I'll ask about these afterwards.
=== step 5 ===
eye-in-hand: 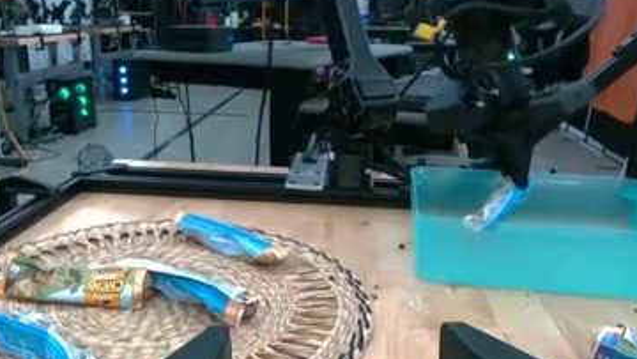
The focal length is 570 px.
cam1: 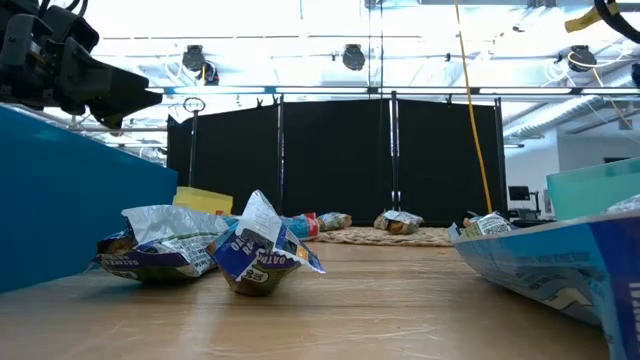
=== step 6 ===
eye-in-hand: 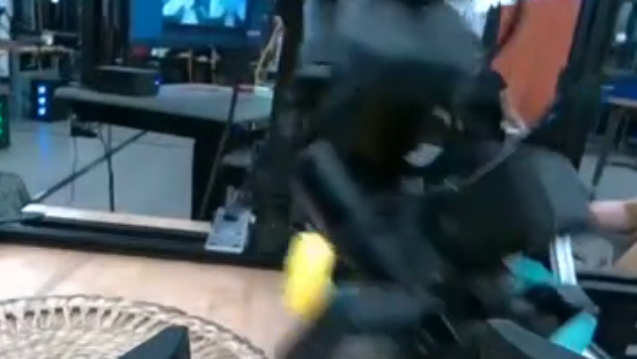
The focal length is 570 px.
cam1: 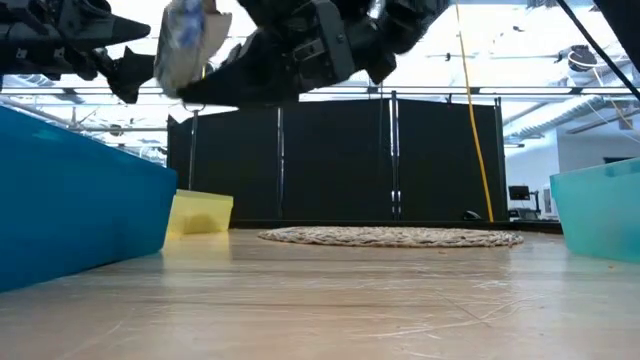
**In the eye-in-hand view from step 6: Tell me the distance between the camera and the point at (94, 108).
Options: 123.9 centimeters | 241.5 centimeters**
123.9 centimeters

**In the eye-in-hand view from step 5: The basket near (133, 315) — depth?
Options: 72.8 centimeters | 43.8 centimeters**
43.8 centimeters

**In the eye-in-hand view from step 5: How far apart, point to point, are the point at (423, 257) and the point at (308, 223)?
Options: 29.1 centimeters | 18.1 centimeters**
18.1 centimeters

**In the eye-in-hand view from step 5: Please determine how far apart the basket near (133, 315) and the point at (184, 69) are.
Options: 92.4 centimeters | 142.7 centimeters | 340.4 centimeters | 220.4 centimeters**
92.4 centimeters

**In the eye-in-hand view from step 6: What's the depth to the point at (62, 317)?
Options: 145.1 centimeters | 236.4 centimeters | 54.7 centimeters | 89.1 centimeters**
54.7 centimeters

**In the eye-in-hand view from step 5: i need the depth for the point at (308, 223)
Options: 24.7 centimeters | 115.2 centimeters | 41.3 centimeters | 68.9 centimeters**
68.9 centimeters

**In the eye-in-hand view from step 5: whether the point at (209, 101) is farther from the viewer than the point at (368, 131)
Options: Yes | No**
Yes

